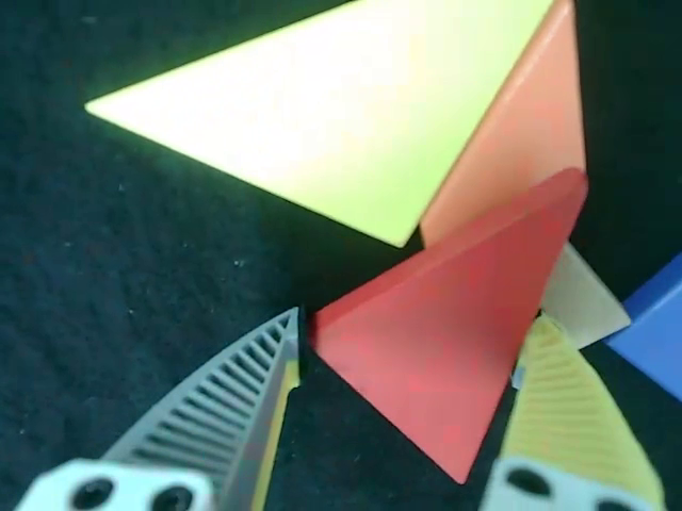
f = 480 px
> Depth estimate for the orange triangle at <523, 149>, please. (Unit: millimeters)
99 millimeters.
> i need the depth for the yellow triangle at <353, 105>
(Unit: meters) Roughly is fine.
0.09 meters.
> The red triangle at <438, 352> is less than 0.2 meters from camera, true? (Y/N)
Y.
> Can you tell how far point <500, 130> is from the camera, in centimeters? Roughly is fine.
10 centimeters.
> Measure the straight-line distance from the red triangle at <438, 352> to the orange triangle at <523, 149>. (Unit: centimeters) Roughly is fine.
5 centimeters.
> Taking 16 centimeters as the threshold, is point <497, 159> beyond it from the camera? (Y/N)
N.
